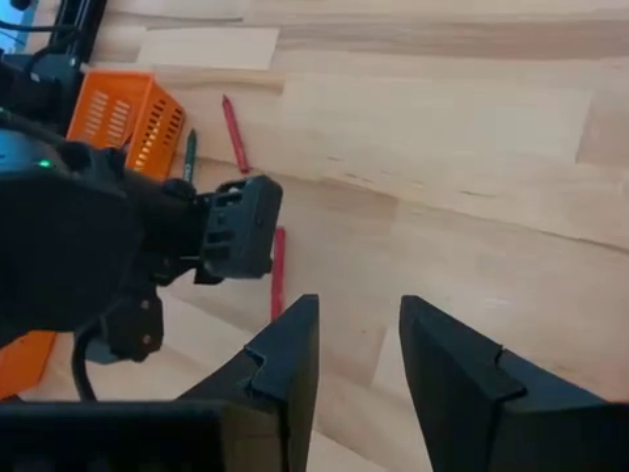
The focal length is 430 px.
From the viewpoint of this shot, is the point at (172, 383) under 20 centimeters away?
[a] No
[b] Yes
a
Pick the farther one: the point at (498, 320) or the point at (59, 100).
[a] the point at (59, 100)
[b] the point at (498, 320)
a
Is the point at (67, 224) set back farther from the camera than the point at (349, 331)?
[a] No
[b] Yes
a
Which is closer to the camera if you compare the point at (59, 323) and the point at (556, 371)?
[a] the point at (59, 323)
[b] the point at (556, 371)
a
